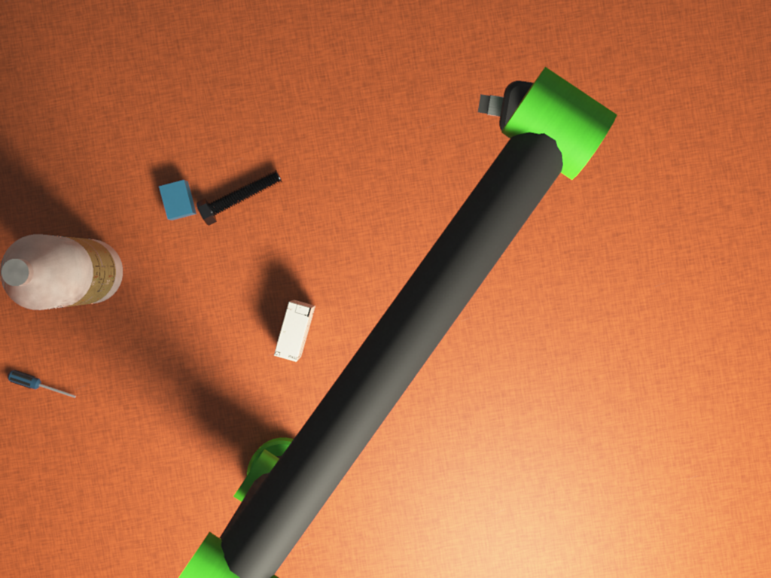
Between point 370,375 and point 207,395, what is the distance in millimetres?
624

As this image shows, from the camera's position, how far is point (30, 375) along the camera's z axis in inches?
59.83

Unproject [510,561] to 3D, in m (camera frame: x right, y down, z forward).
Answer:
(0.173, 0.376, 1.534)

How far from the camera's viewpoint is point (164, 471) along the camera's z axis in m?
1.53

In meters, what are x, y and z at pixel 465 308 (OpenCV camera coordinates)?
(0.110, 0.027, 1.527)

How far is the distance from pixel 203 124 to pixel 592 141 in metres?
0.70

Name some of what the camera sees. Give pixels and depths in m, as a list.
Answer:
- box (294, 330): 1.446 m
- block (178, 199): 1.494 m

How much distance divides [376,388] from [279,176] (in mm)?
619

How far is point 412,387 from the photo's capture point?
5.018ft

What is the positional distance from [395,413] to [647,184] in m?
0.47

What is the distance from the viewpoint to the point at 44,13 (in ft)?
4.99

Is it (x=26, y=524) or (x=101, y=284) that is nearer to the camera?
(x=101, y=284)

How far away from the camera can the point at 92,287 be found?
1387 mm

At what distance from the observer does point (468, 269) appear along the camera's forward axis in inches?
38.15

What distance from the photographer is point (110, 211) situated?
152.5cm

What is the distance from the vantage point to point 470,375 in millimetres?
1529

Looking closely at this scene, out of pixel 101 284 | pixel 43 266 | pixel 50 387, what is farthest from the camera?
pixel 50 387

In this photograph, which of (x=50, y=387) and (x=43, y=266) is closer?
(x=43, y=266)
